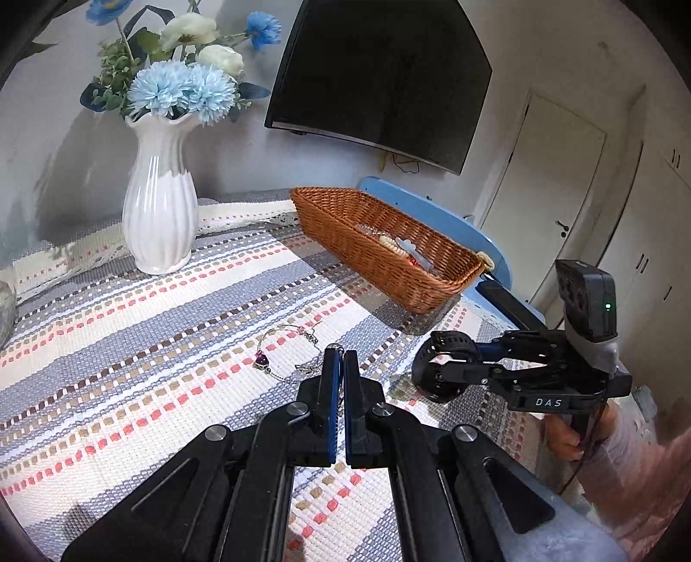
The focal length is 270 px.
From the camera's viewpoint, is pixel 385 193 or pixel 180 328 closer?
pixel 180 328

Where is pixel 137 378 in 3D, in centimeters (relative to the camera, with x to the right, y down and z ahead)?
(-15.7, 6.9, 14.7)

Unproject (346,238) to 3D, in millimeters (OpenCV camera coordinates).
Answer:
(4, -62, 334)

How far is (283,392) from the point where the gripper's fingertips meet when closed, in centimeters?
8.5

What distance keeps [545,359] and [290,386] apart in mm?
230

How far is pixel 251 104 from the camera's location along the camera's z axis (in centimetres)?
34.6

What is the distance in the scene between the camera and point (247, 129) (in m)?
0.38

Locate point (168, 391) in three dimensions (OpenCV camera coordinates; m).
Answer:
(-0.128, 0.076, 0.152)

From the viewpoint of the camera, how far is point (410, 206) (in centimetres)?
58.7

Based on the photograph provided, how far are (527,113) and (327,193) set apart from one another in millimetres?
2457

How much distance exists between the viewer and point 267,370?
196 mm

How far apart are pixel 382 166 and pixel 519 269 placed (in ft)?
6.91

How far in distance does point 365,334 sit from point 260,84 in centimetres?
42.0

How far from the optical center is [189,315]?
21.7 centimetres

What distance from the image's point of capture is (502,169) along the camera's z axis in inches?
74.55

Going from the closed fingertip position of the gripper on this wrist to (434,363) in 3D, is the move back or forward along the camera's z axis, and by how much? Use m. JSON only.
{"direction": "forward", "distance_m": 0.071}

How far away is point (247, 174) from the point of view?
43.0cm

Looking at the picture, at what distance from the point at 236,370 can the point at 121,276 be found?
18.3 cm

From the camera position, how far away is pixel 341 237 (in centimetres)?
34.2

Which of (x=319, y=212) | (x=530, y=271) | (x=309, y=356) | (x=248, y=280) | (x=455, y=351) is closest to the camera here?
(x=455, y=351)

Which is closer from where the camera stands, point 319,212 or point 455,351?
point 455,351

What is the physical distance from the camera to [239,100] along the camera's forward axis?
0.29 metres

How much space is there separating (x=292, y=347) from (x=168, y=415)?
0.12m

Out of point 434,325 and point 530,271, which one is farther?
point 530,271

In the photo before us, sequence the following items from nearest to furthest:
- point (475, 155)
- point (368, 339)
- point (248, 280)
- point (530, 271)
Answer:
point (368, 339), point (248, 280), point (475, 155), point (530, 271)

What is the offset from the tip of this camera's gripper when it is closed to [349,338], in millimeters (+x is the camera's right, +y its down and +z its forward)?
(6, 15, 125)

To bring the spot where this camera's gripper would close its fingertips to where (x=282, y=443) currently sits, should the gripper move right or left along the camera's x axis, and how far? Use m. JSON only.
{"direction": "left", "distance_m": 0.017}
